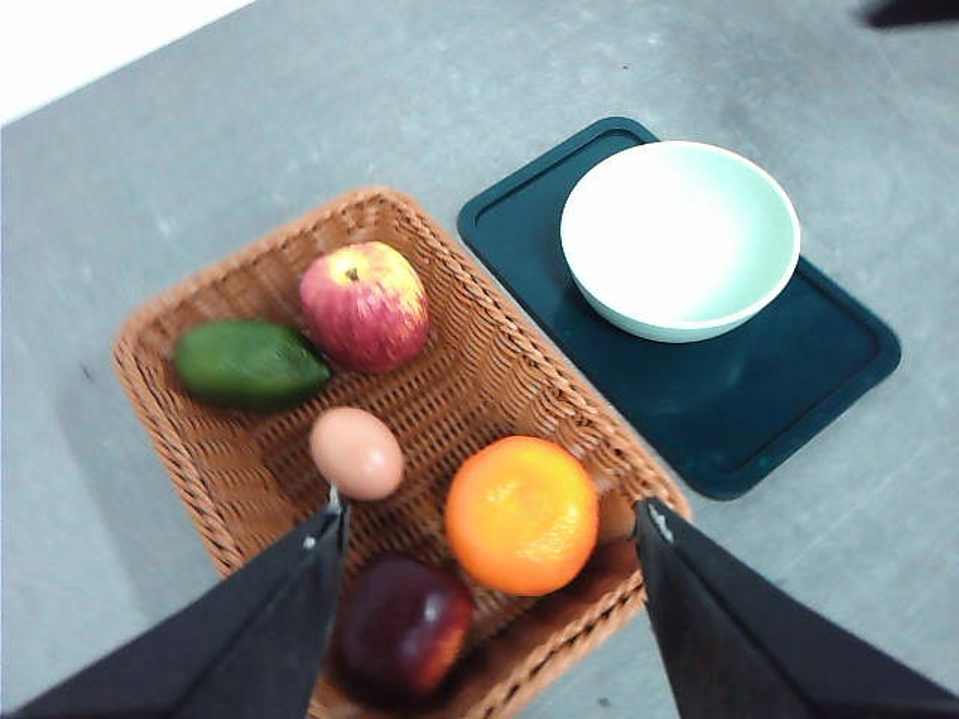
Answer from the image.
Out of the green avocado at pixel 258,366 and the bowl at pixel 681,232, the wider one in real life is the bowl.
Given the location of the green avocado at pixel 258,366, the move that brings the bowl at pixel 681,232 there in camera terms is 25.7cm to the left, 8.9cm down and 8.0cm back.
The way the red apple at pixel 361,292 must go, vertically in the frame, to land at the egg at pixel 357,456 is down.
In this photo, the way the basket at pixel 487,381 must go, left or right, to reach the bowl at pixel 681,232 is right.
